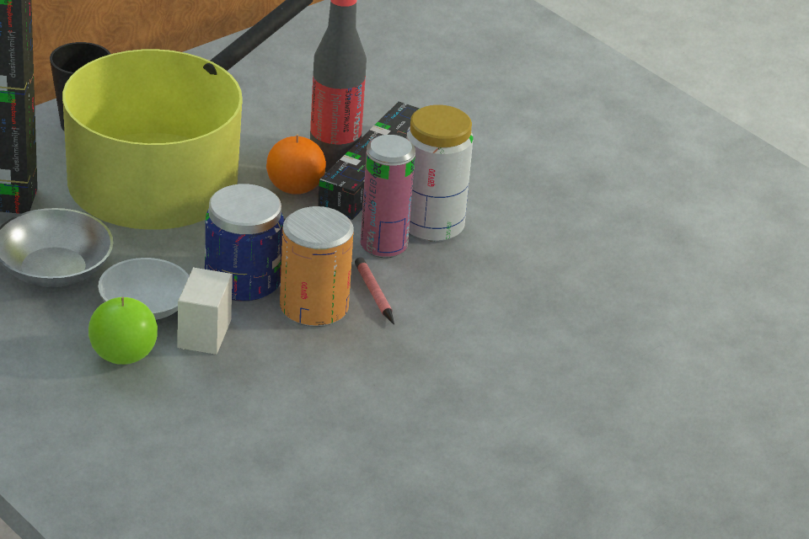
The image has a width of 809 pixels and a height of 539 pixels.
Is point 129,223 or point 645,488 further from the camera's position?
point 129,223

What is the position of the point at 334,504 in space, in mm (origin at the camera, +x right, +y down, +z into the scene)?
(-68, 227, 2300)

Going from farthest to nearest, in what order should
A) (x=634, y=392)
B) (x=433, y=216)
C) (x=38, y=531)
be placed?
(x=433, y=216) > (x=634, y=392) > (x=38, y=531)

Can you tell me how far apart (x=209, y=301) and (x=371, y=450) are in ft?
0.774

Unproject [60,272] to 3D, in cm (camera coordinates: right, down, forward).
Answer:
(-37.2, 0.3, 256.5)

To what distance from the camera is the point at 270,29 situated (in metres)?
2.769

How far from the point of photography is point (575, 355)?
2512 mm

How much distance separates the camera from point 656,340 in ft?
8.342

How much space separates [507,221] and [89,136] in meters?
0.483

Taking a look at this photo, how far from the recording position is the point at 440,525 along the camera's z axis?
2.285 metres

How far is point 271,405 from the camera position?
7.920 ft

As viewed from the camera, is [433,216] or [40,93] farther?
[40,93]

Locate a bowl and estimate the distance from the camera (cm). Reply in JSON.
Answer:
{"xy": [146, 284], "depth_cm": 255.6}

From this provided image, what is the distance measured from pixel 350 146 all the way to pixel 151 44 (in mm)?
632

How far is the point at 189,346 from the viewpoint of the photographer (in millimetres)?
2474

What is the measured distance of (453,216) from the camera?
104.10 inches

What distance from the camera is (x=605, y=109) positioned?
291.2 cm

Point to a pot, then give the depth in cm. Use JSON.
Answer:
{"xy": [158, 114], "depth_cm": 278.3}

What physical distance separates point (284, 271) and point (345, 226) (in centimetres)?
8.2
